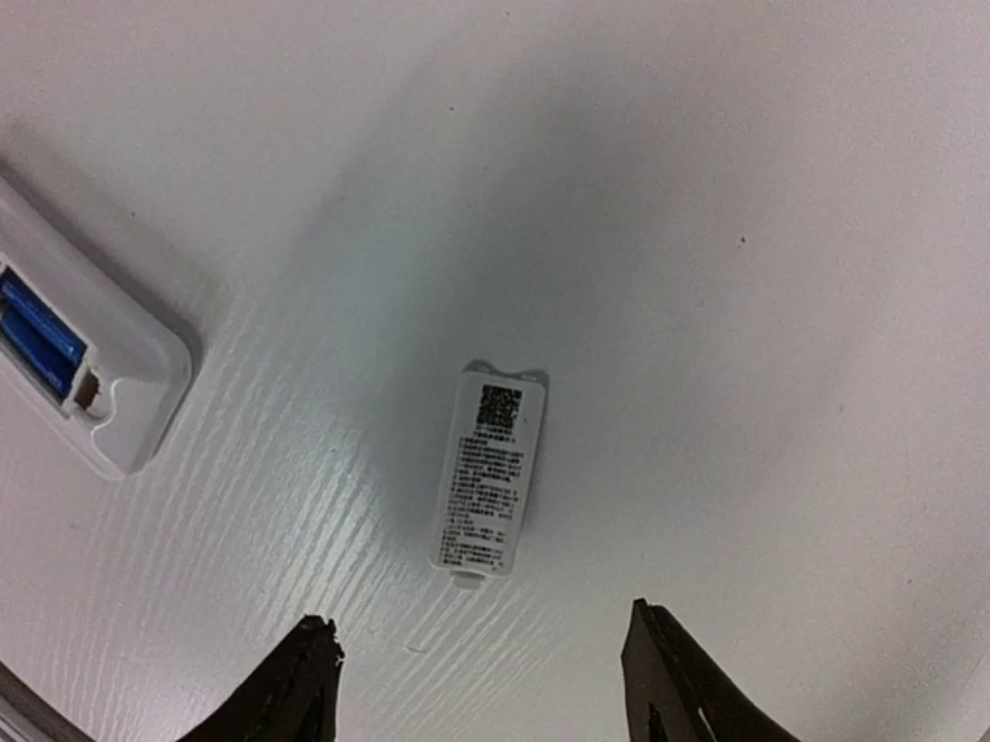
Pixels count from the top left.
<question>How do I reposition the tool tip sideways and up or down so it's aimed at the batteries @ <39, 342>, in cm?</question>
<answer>Left by 13.1 cm and up by 4.3 cm.</answer>
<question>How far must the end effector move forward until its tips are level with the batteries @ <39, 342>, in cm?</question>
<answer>5.3 cm.</answer>
